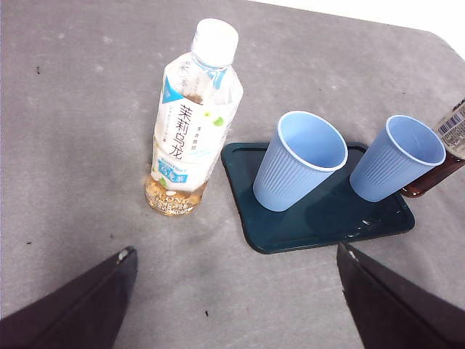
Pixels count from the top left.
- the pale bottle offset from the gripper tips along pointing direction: 146 mm
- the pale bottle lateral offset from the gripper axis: 37 mm to the left
